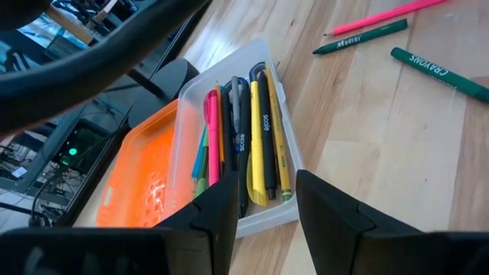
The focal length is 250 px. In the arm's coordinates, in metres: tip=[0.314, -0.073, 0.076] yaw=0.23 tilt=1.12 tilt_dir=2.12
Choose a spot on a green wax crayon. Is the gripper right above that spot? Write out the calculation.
Green wax crayon: pixel (398, 26)
Spot straight below the gripper: (269, 183)
Error right in the picture ≈ 0.100 m
Error up in the picture ≈ 0.165 m
Picture right, in the arm's axes = (cos(yaw), sin(yaw)) = (cos(0.23), sin(0.23)) = (0.974, 0.228)
Picture up, in the arm's axes = (-sin(yaw), cos(yaw)) = (-0.228, 0.974)
Move = error right × picture right + error up × picture up = 0.100 × (0.974, 0.228) + 0.165 × (-0.228, 0.974) = (0.060, 0.184) m
Goal = tip + move = (0.314, -0.073) + (0.060, 0.184) = (0.374, 0.111) m
Distance to move = √(0.060² + 0.184²) = 0.194 m
Lined up (within 0.02 m)? 0.194 ≥ 0.02, so no
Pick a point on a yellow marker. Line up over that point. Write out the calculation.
Yellow marker: pixel (257, 143)
Spot straight below the gripper: (269, 183)
Error right in the picture ≈ -0.046 m
Error up in the picture ≈ 0.087 m
Picture right, in the arm's axes = (cos(yaw), sin(yaw)) = (cos(0.23), sin(0.23)) = (0.974, 0.228)
Picture up, in the arm's axes = (-sin(yaw), cos(yaw)) = (-0.228, 0.974)
Move = error right × picture right + error up × picture up = -0.046 × (0.974, 0.228) + 0.087 × (-0.228, 0.974) = (-0.065, 0.074) m
Goal = tip + move = (0.314, -0.073) + (-0.065, 0.074) = (0.249, 0.001) m
Distance to move = √((-0.065)² + 0.074²) = 0.098 m
Lined up already (within 0.02 m)? 0.098 ≥ 0.02, so no
